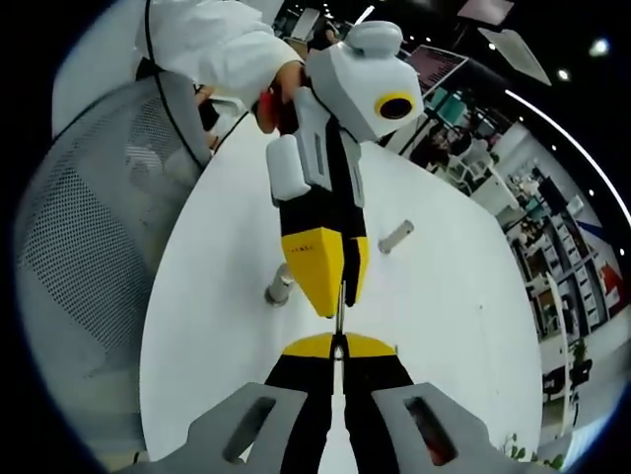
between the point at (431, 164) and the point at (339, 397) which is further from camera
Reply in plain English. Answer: The point at (431, 164), I'd say.
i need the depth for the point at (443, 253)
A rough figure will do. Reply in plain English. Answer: Somewhere near 41 cm.
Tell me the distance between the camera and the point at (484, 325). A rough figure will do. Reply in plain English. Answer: Approximately 35 cm.
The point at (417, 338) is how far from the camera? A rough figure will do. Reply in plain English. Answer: The point at (417, 338) sits about 26 cm away.
